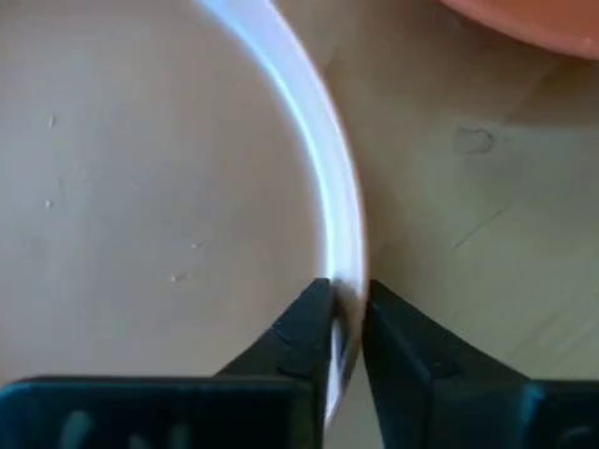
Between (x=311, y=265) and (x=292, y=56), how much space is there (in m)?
0.054

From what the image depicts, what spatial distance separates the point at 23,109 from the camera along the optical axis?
11.5cm

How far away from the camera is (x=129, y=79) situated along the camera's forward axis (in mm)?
111

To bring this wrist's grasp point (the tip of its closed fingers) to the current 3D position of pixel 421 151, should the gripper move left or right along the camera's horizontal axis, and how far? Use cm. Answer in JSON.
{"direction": "right", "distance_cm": 1.8}

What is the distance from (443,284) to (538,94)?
0.055 meters

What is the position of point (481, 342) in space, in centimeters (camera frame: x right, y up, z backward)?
(5.0, -3.2, -10.8)

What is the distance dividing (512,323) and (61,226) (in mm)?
128

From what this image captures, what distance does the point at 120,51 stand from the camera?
0.110 metres

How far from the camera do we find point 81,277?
0.118 m

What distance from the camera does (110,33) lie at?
0.110 m

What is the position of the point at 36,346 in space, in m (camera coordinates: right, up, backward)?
(-0.078, -0.036, -0.121)

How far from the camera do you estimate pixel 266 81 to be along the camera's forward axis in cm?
10.6

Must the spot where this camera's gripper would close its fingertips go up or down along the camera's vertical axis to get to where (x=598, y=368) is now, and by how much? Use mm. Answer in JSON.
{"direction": "down", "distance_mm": 19}

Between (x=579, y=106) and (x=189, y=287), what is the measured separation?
0.115 m

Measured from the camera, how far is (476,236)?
0.347 ft

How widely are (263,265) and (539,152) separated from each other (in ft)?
0.258

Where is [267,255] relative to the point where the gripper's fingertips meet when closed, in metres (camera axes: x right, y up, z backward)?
(-0.023, 0.012, -0.002)

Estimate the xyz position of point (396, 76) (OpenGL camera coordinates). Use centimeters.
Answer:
(2.5, 3.9, -10.5)

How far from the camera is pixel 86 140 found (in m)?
0.114

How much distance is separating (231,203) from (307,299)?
0.037m

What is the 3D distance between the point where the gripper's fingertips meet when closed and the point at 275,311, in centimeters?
2.1

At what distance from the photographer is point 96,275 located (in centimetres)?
11.7
